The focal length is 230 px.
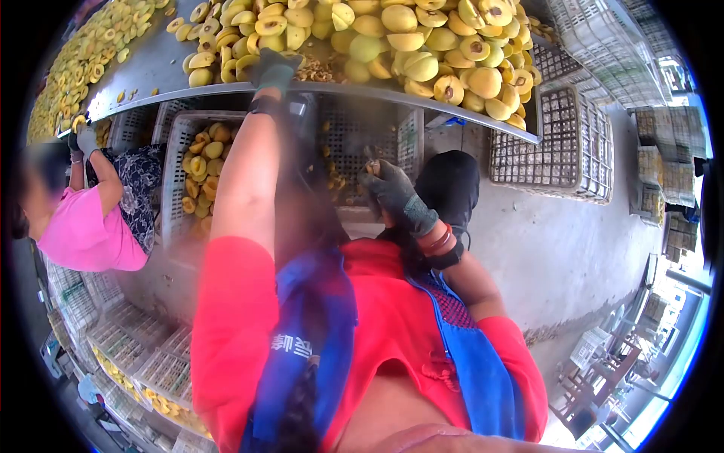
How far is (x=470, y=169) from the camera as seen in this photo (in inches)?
17.72

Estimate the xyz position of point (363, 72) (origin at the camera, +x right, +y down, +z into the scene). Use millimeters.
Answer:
(-5, -323, 444)

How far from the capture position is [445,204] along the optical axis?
1.588 ft

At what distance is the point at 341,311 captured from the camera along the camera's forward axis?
22.4 centimetres

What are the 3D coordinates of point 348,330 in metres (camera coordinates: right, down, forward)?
(-0.017, 0.111, 0.209)

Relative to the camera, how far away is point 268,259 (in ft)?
0.76

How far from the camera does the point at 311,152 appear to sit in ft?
2.65

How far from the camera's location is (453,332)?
23.7 cm

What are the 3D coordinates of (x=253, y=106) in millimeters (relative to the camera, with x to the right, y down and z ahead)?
(-181, -180, 311)

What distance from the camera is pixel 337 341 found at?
0.19m

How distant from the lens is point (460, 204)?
45.9cm

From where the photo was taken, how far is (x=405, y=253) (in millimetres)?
432
